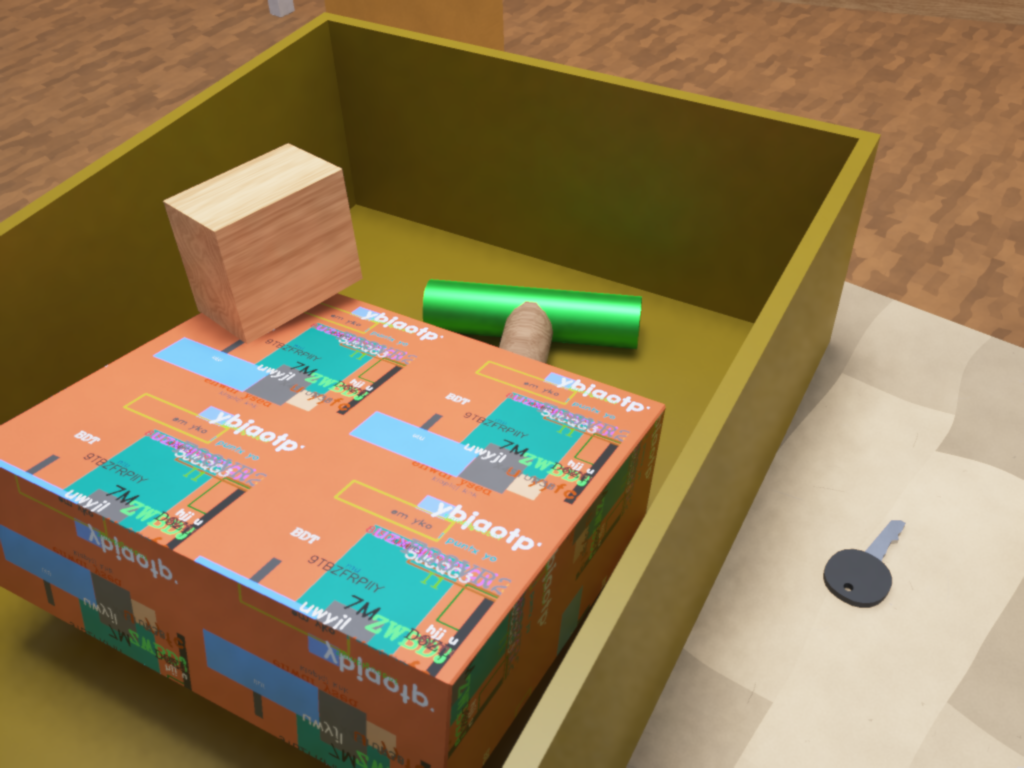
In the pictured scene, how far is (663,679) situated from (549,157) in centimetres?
27.8

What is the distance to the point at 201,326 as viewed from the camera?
0.433 meters

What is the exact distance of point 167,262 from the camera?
50.1 cm

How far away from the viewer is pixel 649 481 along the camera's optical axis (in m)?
0.424

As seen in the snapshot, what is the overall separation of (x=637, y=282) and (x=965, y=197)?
67.14 inches

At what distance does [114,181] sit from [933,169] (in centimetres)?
197.4

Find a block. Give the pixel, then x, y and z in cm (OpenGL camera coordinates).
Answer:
[266, 240], at (-9.8, 5.7, -40.8)

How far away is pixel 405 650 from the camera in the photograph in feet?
0.956

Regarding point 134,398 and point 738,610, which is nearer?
point 134,398

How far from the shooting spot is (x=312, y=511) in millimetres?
339

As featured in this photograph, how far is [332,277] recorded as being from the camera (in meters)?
0.442

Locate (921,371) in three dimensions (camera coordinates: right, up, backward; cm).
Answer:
(20.5, 0.6, -51.5)

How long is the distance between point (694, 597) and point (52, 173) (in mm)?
2136

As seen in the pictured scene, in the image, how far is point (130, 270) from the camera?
0.481 meters

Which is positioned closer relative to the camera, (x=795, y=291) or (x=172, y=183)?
(x=795, y=291)

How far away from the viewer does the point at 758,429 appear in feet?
1.308

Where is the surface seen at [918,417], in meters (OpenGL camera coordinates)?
(0.194, -0.016, -0.491)

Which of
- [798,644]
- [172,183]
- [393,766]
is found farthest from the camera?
[172,183]
